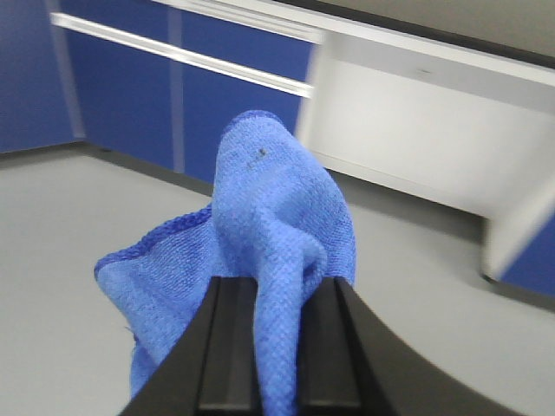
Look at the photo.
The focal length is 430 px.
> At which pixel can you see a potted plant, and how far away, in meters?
I can't find the potted plant in this picture.
> Give me the depth of the spot at pixel (380, 257). I need it in meters. Tell me briefly.
It's 1.44 meters away.
> From the camera, how far is the blue cloth at (270, 199), in meters? Tell me briefly.
Somewhere near 0.12 meters.
> Tell me the distance from the viewpoint to the spot at pixel (252, 198). I need it in meters. Tell me briefly.
Close to 0.12 meters.
